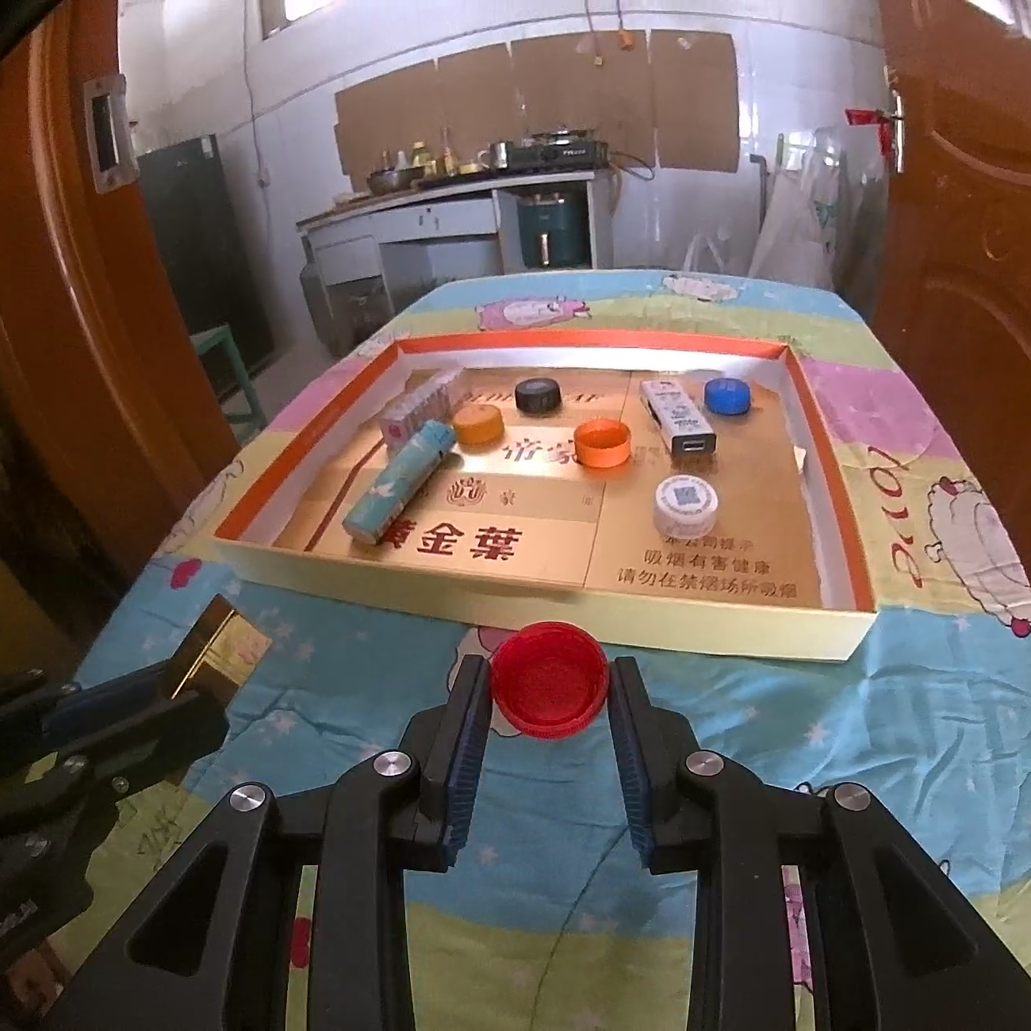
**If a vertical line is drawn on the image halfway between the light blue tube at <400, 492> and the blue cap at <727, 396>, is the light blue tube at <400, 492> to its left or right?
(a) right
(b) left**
b

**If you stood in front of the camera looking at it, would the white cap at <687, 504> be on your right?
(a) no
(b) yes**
a

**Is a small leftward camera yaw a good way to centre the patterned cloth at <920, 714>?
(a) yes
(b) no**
b

